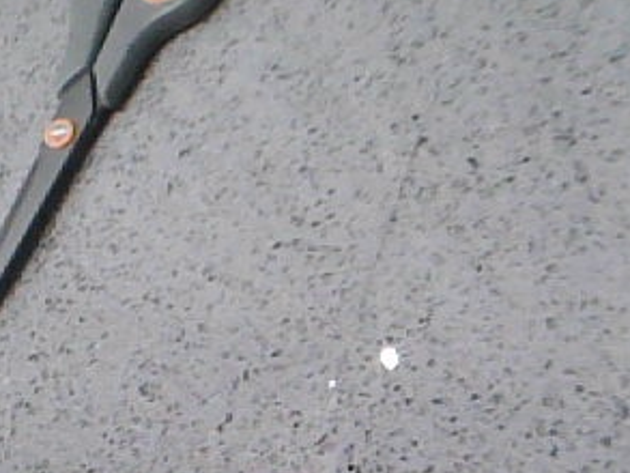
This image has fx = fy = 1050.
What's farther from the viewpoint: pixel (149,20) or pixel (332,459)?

Pixel (149,20).

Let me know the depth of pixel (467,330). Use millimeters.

285 mm.

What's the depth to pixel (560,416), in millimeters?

266 mm.

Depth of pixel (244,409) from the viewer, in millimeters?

296 mm.

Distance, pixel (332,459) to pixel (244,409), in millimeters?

31 mm.

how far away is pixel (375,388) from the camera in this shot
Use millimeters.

286 mm.

